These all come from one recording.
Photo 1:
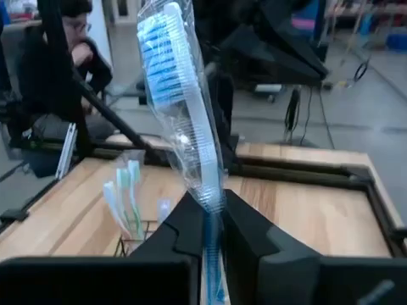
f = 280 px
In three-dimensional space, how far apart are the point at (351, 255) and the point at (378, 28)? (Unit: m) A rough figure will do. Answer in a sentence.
The point at (351, 255) and the point at (378, 28) are 5.9m apart.
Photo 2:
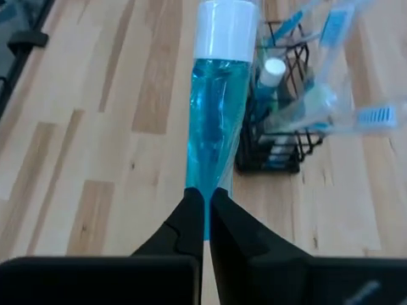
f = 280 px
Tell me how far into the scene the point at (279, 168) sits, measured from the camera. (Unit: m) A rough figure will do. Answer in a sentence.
The distance from the camera to the point at (279, 168) comes out to 0.3m.
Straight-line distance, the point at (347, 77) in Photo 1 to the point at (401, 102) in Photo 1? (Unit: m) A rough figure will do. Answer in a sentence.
A straight line from the point at (347, 77) in Photo 1 to the point at (401, 102) in Photo 1 would be 0.9m long.
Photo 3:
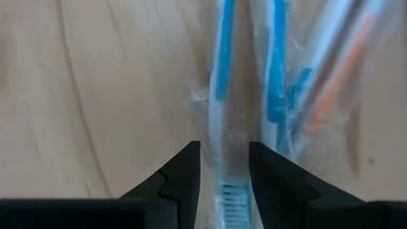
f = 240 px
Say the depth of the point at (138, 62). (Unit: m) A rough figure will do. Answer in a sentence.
The camera is separated from the point at (138, 62) by 0.1m.
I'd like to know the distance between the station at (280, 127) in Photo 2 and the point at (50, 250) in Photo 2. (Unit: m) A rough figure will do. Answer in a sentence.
The direct distance between the station at (280, 127) in Photo 2 and the point at (50, 250) in Photo 2 works out to 0.3m.
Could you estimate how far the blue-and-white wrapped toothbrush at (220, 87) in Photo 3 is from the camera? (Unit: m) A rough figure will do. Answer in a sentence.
The depth of the blue-and-white wrapped toothbrush at (220, 87) in Photo 3 is 0.1m.
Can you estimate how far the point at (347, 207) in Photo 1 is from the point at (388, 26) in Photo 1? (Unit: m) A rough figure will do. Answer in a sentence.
The real-world distance between the point at (388, 26) in Photo 1 and the point at (347, 207) in Photo 1 is approximately 5.9m.
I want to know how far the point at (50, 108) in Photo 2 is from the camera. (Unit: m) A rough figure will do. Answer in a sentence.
The point at (50, 108) in Photo 2 appears at a camera distance of 0.4m.
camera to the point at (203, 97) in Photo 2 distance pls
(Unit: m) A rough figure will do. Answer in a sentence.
The depth at the point at (203, 97) in Photo 2 is 0.1m.
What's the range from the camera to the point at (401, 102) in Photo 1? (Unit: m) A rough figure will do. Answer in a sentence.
The depth at the point at (401, 102) in Photo 1 is 3.4m.
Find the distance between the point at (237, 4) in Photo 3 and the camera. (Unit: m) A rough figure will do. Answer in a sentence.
The depth of the point at (237, 4) in Photo 3 is 0.1m.
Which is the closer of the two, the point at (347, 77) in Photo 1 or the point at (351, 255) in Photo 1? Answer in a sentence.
Looking at the point at (347, 77) in Photo 1 and the point at (351, 255) in Photo 1, what sits nearer the lens is the point at (351, 255) in Photo 1.
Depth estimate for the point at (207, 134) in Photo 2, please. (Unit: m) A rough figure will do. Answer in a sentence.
The depth of the point at (207, 134) in Photo 2 is 0.1m.
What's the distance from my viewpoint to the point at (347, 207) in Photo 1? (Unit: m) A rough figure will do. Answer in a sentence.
The point at (347, 207) in Photo 1 sits 0.6m from the camera.
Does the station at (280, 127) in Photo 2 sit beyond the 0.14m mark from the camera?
yes
